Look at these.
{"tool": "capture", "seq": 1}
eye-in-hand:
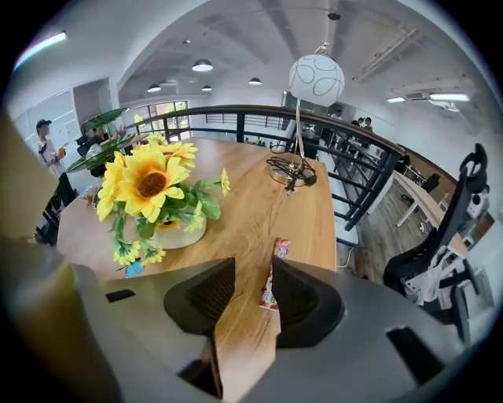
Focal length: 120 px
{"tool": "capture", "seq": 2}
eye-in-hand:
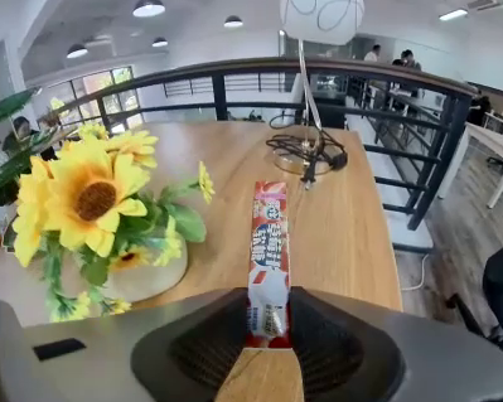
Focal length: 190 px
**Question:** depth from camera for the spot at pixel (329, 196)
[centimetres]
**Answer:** 31.5

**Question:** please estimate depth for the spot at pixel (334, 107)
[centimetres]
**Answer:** 82.6

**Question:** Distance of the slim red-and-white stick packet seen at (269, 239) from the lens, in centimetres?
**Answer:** 12.3

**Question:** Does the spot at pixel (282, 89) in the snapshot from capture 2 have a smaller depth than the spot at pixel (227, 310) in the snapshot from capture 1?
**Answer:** no

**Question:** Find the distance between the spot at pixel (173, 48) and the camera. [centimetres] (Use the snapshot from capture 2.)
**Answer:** 457.1

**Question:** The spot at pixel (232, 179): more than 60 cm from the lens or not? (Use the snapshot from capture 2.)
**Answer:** no

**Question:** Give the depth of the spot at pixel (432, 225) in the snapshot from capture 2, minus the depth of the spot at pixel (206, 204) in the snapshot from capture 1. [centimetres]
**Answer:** 100.3

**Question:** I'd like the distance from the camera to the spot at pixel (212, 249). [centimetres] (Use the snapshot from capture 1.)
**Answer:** 19.6

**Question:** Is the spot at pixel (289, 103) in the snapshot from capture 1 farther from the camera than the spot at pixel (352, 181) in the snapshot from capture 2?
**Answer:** yes

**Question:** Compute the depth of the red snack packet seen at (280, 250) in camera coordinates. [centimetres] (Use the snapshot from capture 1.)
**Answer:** 19.2

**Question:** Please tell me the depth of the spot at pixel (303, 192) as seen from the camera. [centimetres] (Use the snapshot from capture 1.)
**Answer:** 34.3

